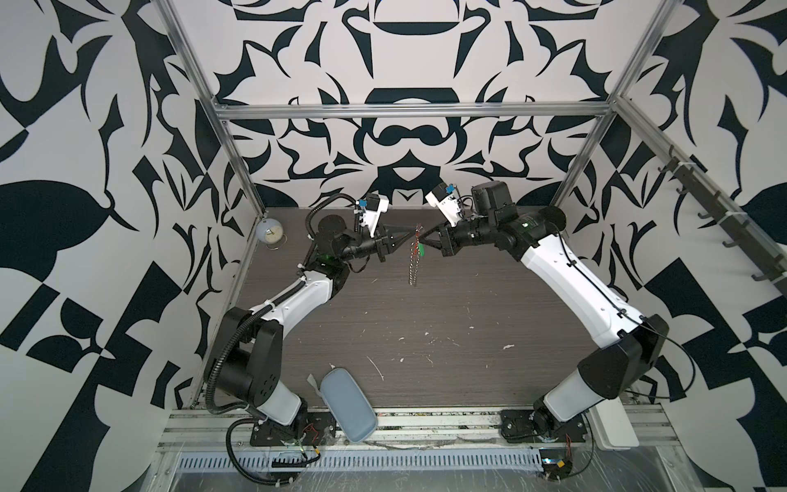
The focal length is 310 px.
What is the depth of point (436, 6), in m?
0.767
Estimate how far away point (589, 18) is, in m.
0.793
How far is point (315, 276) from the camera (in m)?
0.627
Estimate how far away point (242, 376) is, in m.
0.446
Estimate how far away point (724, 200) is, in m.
0.627
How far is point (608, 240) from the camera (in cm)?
97.2
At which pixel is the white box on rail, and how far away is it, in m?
(612, 429), 0.705 m
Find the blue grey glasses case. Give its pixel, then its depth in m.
(347, 399), 0.769 m
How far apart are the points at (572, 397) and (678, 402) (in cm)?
41.0
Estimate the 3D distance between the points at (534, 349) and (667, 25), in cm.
89.8
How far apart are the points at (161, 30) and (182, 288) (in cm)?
64.8
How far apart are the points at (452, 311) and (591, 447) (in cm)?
44.8
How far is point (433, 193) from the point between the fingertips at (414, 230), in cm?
11.4
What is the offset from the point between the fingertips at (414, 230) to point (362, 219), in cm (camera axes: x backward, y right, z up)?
5.0, -11.8, 2.4
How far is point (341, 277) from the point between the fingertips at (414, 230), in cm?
20.6
